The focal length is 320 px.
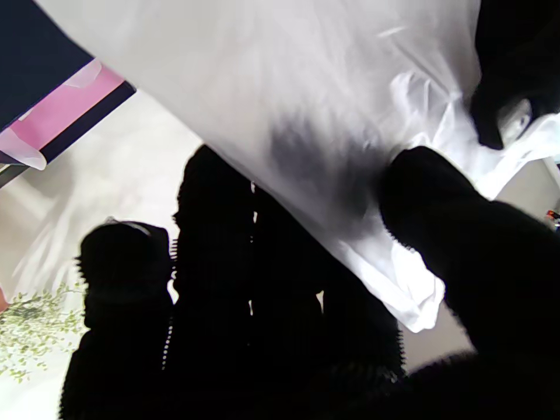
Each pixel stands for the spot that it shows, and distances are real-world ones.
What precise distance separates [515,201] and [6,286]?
1302 millimetres

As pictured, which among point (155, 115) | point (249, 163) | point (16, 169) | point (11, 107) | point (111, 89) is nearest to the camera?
point (249, 163)

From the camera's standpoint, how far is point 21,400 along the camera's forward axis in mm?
526

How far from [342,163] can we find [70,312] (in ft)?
2.076

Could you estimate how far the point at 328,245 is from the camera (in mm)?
96

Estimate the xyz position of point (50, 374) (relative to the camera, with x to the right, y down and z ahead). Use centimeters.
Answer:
(-39.4, 28.2, 54.5)

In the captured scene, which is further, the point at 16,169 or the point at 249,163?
the point at 16,169

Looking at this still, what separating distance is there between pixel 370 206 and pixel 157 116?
0.618 m

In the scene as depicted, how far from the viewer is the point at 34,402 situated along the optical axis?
533mm

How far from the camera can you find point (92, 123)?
0.342 m

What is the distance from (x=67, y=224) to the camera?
1.830ft

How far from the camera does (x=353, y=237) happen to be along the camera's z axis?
0.097 m

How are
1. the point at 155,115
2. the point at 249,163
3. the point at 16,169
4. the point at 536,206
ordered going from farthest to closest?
the point at 536,206 → the point at 155,115 → the point at 16,169 → the point at 249,163

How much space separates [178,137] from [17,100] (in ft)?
1.408

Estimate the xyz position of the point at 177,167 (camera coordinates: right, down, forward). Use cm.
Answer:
(-20.6, -8.5, 63.9)

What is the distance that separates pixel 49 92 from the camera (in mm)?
221

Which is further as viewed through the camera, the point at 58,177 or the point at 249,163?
the point at 58,177

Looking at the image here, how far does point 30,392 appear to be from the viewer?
53.1 cm

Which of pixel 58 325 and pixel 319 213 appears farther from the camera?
pixel 58 325

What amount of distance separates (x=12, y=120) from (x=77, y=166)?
0.389 m

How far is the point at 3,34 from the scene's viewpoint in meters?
0.211

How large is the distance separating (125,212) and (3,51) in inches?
16.39

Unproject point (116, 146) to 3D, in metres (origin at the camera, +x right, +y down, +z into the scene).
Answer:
(-0.304, -0.118, 0.593)
